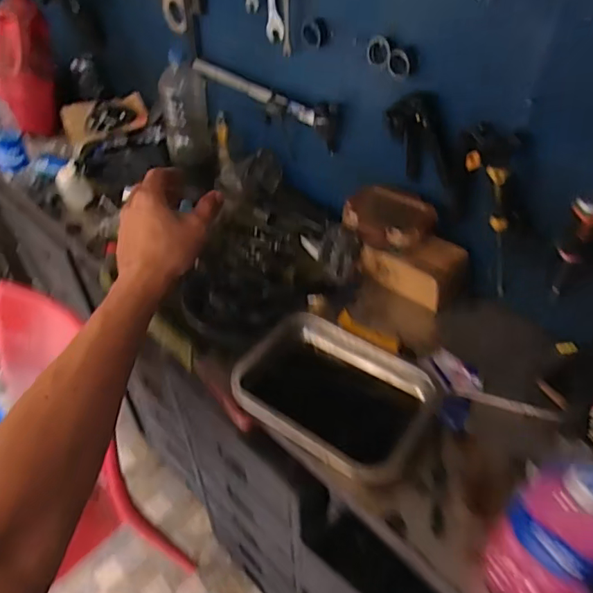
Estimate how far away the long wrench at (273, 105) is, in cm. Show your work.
Opposite edges: (195, 58), (338, 143)
True size across the line of sight: about 32.2 cm
Size in pixels = sqrt((338 - 195)^2 + (143 - 58)^2) = 166 px
Focal length: about 510 px
Depth = focal length * true size / size in pixels = 510 * 32.2 / 166 = 98.9 cm
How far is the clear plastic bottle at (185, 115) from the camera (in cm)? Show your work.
Opposite edges: (177, 48), (189, 167)
True size across the line of sight: about 23.6 cm
Size in pixels = sqrt((189 - 177)^2 + (167 - 48)^2) = 120 px
Depth = focal length * true size / size in pixels = 510 * 23.6 / 120 = 100.3 cm
